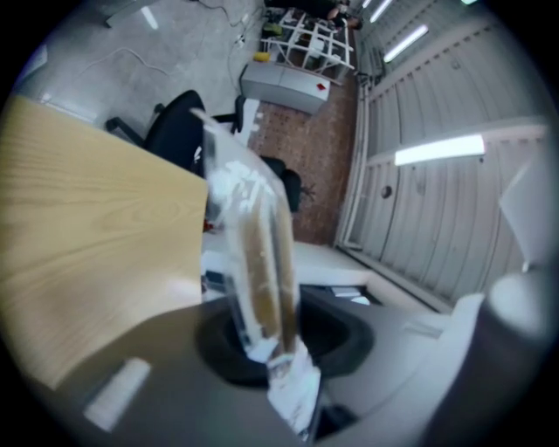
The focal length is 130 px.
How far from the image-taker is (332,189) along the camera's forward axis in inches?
100.21

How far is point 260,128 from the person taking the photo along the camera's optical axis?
2147mm

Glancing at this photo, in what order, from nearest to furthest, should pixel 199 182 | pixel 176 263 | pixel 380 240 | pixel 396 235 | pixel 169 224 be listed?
pixel 169 224 < pixel 176 263 < pixel 199 182 < pixel 396 235 < pixel 380 240

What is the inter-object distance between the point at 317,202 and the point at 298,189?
1.699 meters

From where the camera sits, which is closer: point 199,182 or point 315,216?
point 199,182

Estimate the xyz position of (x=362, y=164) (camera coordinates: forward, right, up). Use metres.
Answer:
(2.118, 1.546, 1.128)

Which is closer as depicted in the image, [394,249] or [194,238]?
[194,238]

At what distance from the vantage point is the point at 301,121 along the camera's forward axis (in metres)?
2.218

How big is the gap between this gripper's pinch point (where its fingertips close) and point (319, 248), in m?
2.546

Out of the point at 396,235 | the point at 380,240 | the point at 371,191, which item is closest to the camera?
the point at 396,235

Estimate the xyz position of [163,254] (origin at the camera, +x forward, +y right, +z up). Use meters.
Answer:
(0.195, -0.218, -0.056)

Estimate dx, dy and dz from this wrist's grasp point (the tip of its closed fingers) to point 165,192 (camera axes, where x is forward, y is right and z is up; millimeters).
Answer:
(71, -206, 108)

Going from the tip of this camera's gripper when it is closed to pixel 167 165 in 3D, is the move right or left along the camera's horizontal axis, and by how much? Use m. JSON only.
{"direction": "left", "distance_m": 0.196}

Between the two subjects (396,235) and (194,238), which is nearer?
(194,238)

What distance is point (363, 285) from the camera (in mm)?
1713

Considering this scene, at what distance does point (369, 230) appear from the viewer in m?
2.243

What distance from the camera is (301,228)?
2.601m

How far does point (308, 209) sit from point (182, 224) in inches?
96.05

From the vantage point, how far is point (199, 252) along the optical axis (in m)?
0.369

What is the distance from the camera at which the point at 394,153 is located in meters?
1.601

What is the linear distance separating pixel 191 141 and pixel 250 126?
83.02 inches

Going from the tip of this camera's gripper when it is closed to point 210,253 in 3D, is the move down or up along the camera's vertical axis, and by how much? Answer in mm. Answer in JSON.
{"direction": "down", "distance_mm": 261}

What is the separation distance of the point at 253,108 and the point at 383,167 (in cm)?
273.3

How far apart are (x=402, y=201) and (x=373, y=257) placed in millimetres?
1073

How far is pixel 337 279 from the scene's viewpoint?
160.4 cm

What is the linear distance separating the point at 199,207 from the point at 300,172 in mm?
2359

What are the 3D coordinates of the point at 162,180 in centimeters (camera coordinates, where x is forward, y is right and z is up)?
(16.5, -19.3, 7.2)
